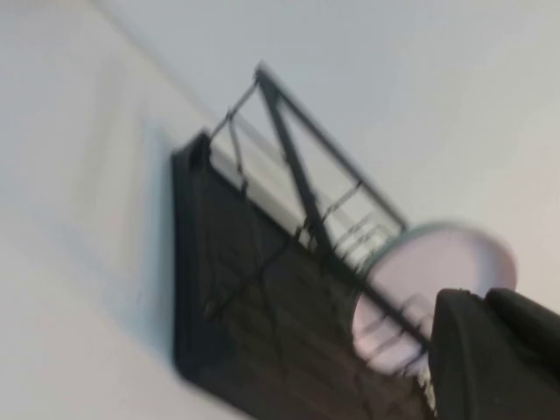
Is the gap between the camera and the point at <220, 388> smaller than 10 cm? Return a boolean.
False
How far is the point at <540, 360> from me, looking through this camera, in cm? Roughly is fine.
About 9 cm.
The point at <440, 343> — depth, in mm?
About 105 mm.
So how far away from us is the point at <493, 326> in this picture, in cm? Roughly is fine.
About 10 cm.
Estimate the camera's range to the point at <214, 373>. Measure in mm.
About 340 mm.
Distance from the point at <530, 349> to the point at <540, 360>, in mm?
About 4 mm.
